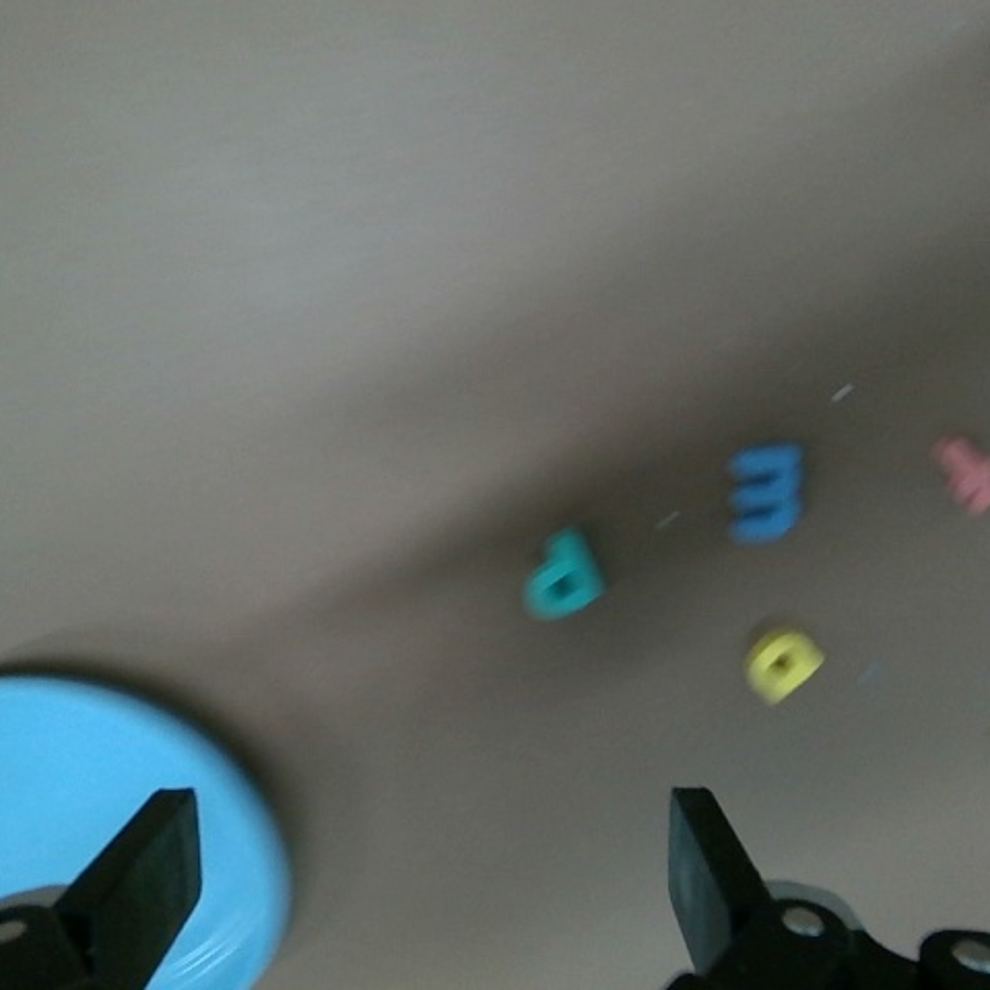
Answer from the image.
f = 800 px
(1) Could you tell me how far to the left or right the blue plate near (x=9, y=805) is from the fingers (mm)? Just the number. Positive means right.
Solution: -201
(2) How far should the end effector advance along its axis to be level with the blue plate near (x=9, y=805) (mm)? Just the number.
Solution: 179
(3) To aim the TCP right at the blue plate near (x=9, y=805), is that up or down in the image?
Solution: down
